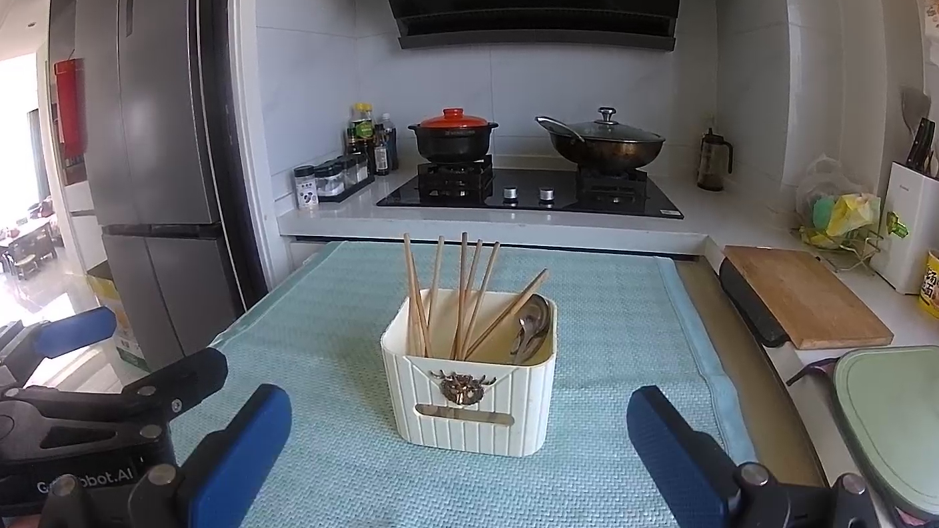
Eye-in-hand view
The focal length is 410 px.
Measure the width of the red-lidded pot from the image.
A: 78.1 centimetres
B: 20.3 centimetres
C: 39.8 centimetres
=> B
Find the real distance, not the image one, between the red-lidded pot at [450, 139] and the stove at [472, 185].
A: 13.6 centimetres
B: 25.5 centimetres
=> A
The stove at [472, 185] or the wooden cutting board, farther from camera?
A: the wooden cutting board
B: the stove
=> B
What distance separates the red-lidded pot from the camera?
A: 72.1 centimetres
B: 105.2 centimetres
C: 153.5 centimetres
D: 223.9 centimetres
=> B
